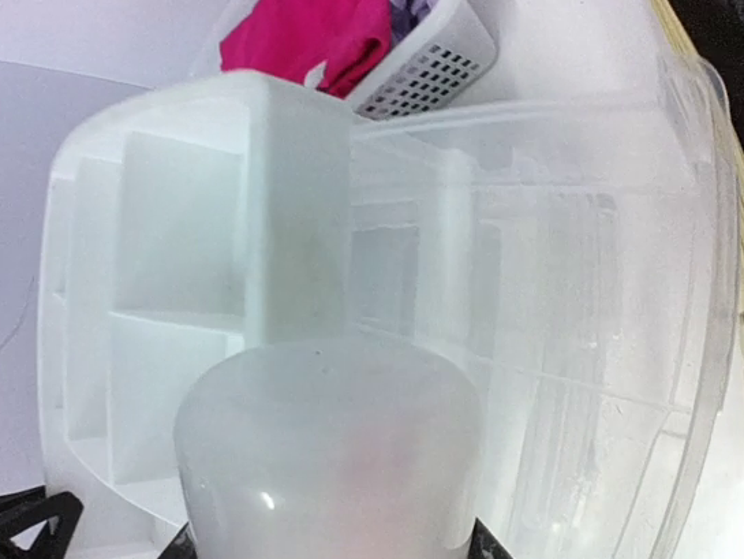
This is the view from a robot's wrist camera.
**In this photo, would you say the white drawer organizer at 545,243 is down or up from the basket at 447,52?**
down

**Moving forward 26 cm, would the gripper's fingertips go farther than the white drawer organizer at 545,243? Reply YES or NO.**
YES

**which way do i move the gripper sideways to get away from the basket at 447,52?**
left

